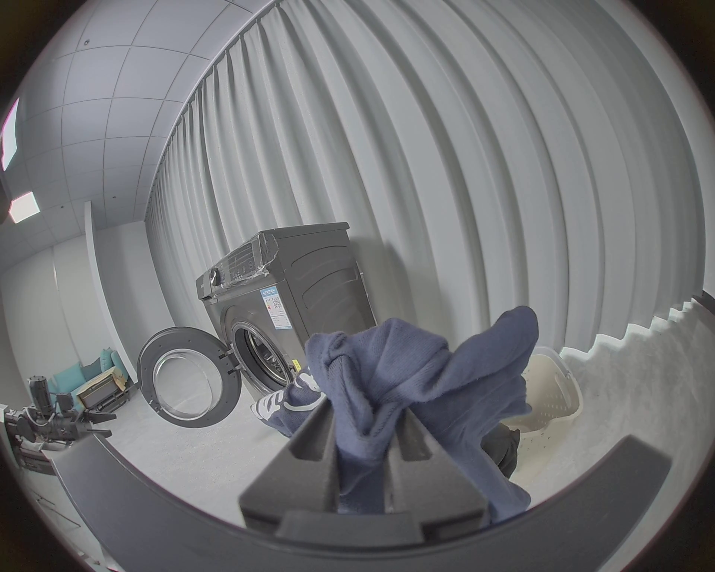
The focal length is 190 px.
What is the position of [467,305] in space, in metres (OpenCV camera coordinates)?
(0.464, 0.088, 0.761)

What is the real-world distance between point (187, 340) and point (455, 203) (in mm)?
1167

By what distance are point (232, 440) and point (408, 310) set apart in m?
1.194

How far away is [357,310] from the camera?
2.278 feet

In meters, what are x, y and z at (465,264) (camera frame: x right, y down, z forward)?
(0.424, -0.081, 0.706)

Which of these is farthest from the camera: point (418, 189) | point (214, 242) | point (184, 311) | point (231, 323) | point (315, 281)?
point (184, 311)

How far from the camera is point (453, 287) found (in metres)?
0.796

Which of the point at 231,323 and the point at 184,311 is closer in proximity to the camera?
the point at 231,323

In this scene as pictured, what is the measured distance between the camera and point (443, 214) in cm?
70.7

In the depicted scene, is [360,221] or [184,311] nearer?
[360,221]

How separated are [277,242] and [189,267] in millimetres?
2192

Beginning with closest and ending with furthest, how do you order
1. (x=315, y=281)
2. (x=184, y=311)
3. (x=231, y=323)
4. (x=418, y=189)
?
(x=315, y=281) < (x=231, y=323) < (x=418, y=189) < (x=184, y=311)

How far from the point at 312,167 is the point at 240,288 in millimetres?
734

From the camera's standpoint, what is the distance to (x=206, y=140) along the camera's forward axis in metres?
1.093

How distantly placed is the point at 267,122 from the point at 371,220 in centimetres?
92.6

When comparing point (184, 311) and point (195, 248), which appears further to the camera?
point (184, 311)

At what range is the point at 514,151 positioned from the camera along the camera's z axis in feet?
1.707

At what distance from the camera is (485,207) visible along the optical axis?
25.21 inches

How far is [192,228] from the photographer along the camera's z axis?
1.518 meters

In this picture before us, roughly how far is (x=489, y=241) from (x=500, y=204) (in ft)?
0.507

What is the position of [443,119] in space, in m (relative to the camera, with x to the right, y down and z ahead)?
(0.334, -0.647, 0.577)

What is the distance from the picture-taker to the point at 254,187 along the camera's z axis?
1051 mm

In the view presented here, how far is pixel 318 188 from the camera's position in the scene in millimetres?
911
